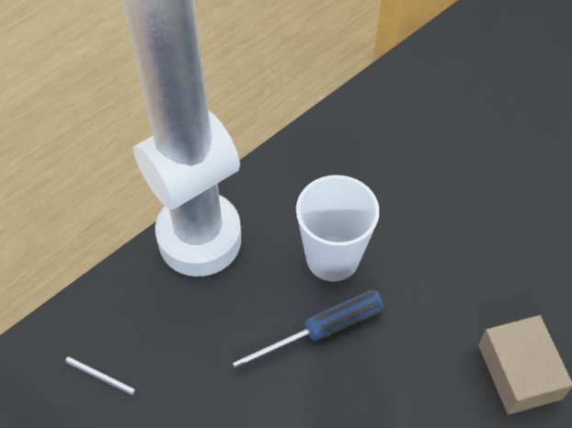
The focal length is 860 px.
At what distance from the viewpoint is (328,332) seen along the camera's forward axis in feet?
2.657

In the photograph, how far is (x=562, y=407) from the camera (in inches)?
30.97

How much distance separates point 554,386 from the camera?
2.485 ft

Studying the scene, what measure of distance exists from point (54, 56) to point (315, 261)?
4.522 feet

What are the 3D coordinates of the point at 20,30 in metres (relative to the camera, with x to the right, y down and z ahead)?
(-0.630, -0.436, 2.051)

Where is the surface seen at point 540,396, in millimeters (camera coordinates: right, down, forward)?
(223, 160, 759)

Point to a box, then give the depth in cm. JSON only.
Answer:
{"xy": [524, 365], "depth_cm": 76.8}

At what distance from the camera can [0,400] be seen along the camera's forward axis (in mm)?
788

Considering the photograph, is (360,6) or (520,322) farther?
(360,6)

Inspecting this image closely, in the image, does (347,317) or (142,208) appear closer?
(347,317)

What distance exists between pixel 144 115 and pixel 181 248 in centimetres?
113.5

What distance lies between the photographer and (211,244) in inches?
32.88

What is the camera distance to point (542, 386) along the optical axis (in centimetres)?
75.7

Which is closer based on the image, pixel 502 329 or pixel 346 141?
pixel 502 329

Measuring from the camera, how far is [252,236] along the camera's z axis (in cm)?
88.1

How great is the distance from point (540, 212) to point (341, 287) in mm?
227

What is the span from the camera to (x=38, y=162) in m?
1.851

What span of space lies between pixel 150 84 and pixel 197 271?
25.4 cm

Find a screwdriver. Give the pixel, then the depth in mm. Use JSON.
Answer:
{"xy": [329, 321], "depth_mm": 807}

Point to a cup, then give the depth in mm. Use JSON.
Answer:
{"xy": [336, 221], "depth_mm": 859}
